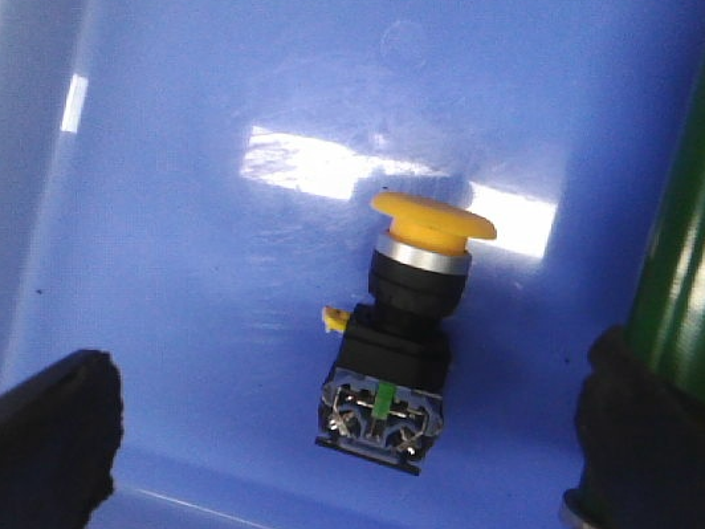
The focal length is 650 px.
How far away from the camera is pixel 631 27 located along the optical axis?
0.201m

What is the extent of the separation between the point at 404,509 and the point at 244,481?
5.5 centimetres

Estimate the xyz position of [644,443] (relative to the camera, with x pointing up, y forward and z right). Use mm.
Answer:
(-26, 94, 42)

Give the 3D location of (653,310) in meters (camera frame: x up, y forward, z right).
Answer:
(-0.011, 0.152, 0.070)

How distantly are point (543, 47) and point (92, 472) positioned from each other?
17.6 centimetres

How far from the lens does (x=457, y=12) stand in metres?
0.207

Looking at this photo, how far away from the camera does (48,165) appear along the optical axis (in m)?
0.217

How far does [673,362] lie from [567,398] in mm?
69

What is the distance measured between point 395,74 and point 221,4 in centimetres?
6.2

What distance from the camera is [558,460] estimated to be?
21.4 cm

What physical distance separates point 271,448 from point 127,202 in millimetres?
97

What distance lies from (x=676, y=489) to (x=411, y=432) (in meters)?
0.109

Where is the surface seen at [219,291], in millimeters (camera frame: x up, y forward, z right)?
(-9, 221, -45)

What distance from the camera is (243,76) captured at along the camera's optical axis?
8.47 inches

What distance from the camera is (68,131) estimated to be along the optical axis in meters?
0.218

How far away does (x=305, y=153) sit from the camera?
215 mm

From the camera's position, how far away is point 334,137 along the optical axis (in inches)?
8.41

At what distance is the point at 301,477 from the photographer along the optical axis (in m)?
0.224
